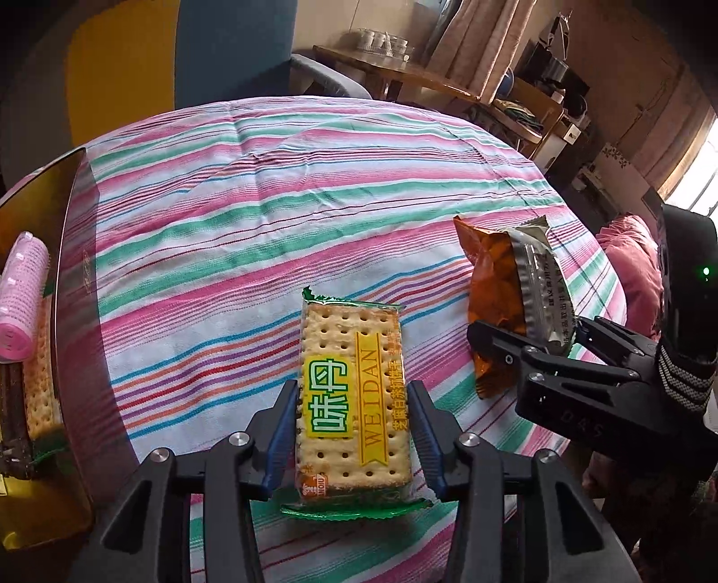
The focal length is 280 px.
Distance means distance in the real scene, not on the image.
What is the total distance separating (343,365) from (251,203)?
14.8cm

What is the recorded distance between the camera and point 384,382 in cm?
11.3

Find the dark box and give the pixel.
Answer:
[72,251]

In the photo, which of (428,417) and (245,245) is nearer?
(428,417)

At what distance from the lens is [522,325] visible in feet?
0.457

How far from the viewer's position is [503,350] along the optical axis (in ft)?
0.428

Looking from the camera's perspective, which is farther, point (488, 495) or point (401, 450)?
point (401, 450)

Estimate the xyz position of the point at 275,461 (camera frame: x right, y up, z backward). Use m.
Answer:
(-0.023, -0.045, -0.073)

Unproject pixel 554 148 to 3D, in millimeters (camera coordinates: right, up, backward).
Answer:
(1449, 1190, -1317)

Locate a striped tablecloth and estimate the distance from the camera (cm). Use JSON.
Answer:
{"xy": [292, 189], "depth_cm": 20.5}

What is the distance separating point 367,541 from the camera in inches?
3.69

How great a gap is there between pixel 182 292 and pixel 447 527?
0.633 ft

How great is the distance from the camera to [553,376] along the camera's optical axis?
0.309 feet

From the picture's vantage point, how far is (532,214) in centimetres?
30.9

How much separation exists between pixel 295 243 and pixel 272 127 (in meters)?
0.196

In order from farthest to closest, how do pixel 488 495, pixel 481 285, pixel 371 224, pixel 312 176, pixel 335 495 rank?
pixel 312 176 → pixel 371 224 → pixel 481 285 → pixel 335 495 → pixel 488 495

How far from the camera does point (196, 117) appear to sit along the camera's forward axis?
0.244 meters

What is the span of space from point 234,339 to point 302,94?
1.289 metres

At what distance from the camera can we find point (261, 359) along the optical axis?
13.0cm

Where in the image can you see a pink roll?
[23,296]

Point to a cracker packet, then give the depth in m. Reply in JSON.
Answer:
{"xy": [352, 395], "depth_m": 0.109}
